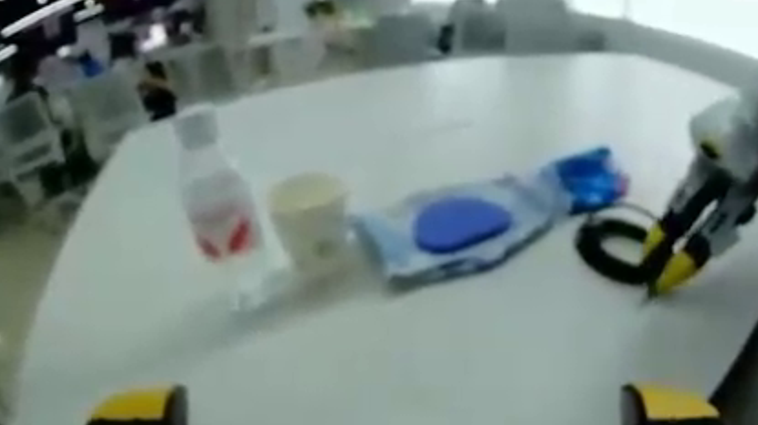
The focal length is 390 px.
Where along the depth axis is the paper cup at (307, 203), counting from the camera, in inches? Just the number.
12.4
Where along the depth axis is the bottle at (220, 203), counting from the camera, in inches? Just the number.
10.4
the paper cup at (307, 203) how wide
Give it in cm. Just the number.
6.0
